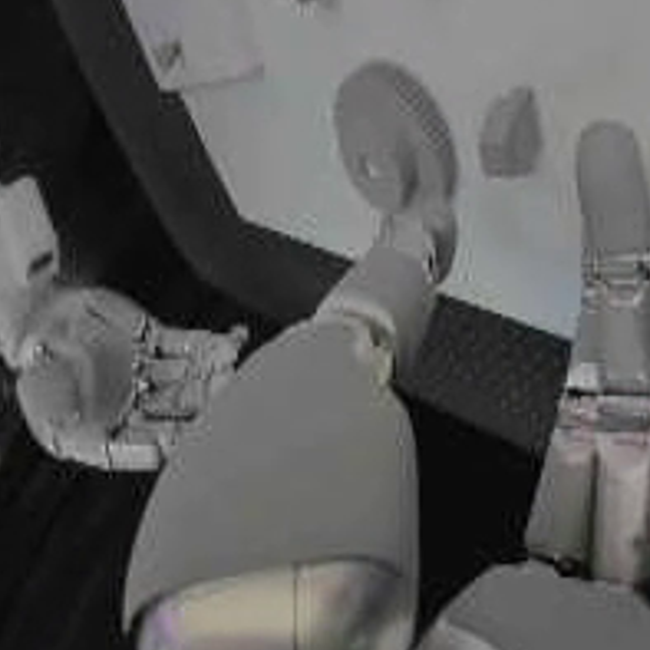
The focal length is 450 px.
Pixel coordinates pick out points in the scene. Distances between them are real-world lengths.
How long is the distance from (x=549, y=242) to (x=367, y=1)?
0.10 meters

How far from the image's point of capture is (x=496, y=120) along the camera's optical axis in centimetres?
12.4

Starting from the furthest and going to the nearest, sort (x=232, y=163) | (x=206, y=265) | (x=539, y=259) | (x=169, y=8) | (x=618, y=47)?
(x=206, y=265)
(x=232, y=163)
(x=169, y=8)
(x=539, y=259)
(x=618, y=47)

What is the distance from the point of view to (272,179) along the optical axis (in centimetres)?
31.3

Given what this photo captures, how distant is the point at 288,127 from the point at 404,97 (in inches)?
4.28

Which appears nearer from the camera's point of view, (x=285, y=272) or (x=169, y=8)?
(x=169, y=8)

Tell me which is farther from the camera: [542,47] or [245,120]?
[245,120]

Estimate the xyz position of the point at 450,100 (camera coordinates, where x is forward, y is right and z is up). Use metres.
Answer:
(0.153, 0.043, 0.067)

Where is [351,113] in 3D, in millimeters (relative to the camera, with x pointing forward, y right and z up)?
(182, 8, 70)

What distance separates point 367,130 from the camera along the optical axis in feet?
0.58

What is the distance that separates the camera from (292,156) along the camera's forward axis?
10.65 inches

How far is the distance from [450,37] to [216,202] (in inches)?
14.12

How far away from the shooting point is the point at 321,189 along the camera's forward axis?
0.27 metres

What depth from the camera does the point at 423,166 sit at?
0.558 ft

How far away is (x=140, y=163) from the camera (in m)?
0.63

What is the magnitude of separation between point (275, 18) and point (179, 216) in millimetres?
462

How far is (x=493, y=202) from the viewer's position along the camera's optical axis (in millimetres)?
169

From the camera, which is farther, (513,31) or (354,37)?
(354,37)

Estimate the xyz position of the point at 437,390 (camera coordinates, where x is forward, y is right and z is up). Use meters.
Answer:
(0.357, 0.090, -0.044)

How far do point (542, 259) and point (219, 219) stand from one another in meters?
0.39

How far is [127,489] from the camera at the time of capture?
3.556 feet

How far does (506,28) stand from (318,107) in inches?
4.64

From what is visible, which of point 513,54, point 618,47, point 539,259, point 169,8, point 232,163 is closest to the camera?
point 618,47
